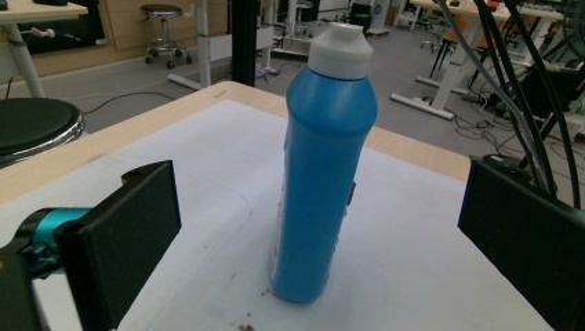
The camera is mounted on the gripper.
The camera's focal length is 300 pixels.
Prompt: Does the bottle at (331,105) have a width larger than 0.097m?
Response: No.

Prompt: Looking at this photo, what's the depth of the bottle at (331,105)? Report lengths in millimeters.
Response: Roughly 146mm from the viewpoint.

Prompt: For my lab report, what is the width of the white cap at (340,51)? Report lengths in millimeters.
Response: Just about 31mm.

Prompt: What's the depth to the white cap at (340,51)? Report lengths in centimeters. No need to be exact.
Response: 14cm, roughly.

